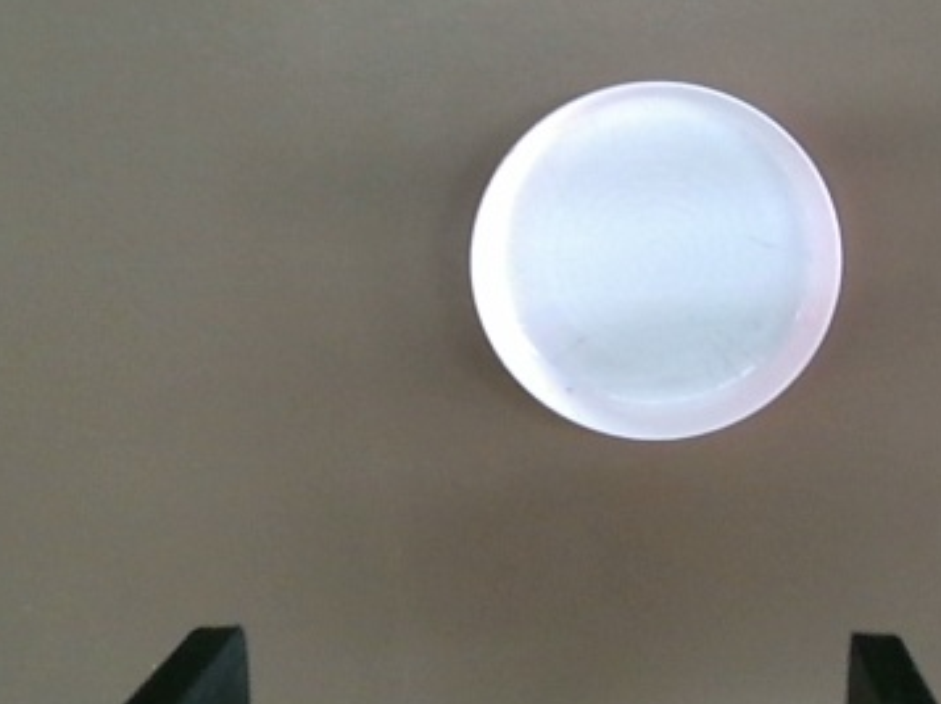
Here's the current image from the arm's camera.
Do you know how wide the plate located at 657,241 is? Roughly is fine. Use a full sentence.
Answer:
The span of the plate located at 657,241 from edge to edge is 185 mm.
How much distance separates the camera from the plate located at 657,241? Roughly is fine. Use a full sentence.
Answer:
The estimated depth of the plate located at 657,241 from the camera is 525 mm.
